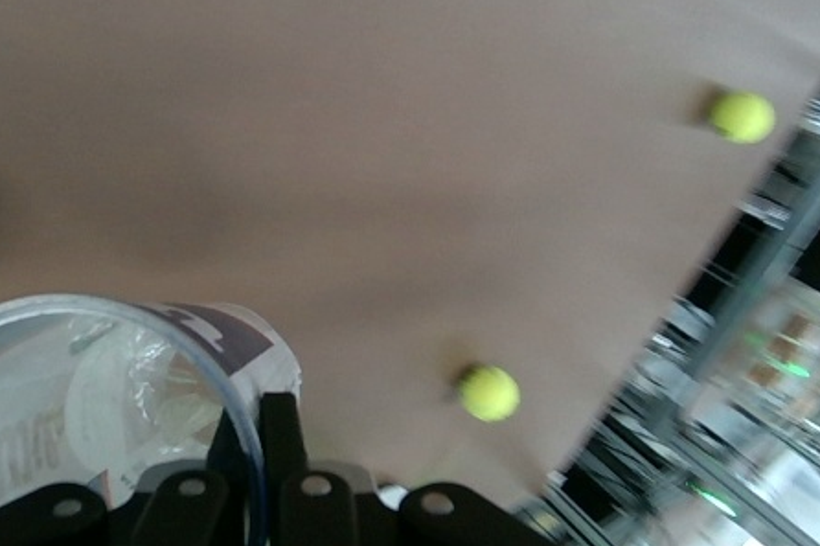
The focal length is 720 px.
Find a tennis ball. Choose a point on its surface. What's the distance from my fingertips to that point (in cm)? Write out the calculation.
Where the fingertips would meet: at (264, 461), depth ≈ 16.4 cm
Tennis ball: at (489, 394), depth ≈ 87.9 cm
Ahead = object depth - fingertip depth = 87.9 - 16.4 = 71.5 cm
Right of the fingertips ≈ 23.4 cm
Down from the fingertips ≈ 18.8 cm
Straight-line distance = √(ahead² + right² + down²) = √(71.5² + 23.4² + 18.8²) = 77.5 cm
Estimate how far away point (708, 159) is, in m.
1.05
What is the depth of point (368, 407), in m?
0.80
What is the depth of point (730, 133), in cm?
92.9
